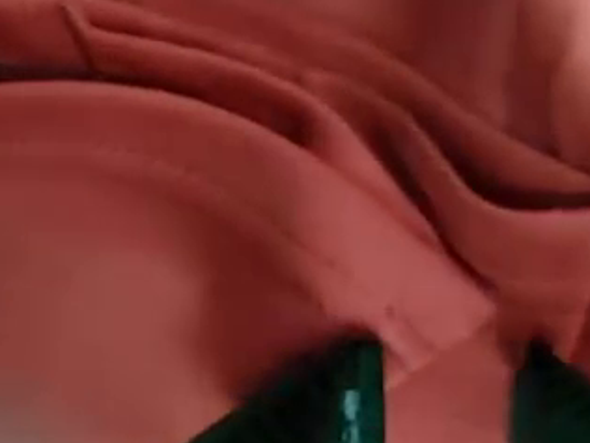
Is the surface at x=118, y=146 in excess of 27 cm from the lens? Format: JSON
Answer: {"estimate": false}
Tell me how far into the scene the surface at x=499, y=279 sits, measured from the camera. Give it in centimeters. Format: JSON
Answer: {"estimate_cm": 12.0}
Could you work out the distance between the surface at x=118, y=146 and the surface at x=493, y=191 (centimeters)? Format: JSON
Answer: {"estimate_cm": 5.2}
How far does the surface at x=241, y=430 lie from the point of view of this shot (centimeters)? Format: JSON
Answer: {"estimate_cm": 10.9}
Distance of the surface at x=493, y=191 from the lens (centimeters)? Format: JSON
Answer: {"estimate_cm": 11.6}
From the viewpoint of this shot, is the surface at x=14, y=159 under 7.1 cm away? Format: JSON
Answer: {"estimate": false}
